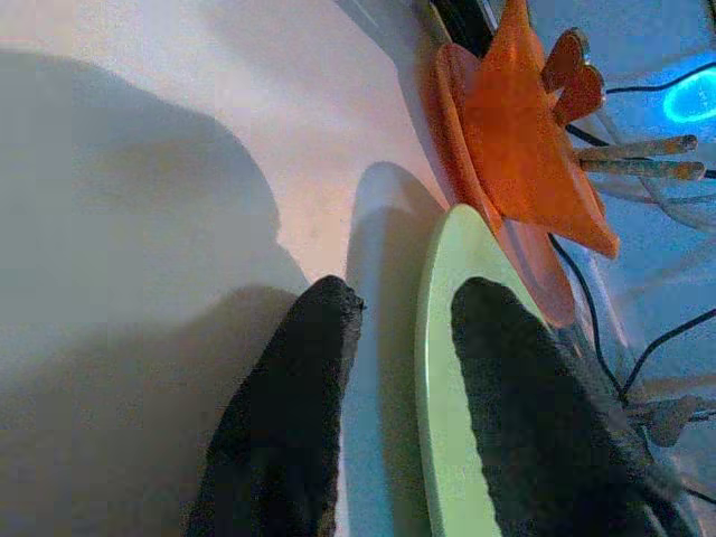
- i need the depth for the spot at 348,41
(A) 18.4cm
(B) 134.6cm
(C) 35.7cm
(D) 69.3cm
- A
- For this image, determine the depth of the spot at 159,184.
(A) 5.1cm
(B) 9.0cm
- B
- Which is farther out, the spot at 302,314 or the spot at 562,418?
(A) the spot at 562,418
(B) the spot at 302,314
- B
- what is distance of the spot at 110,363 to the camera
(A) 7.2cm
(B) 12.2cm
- A
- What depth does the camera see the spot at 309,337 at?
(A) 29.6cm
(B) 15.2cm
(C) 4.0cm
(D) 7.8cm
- D
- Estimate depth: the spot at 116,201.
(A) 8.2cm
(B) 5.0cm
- A
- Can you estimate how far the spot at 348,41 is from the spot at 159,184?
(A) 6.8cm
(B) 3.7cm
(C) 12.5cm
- C
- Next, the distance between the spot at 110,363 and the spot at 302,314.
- 3.3cm
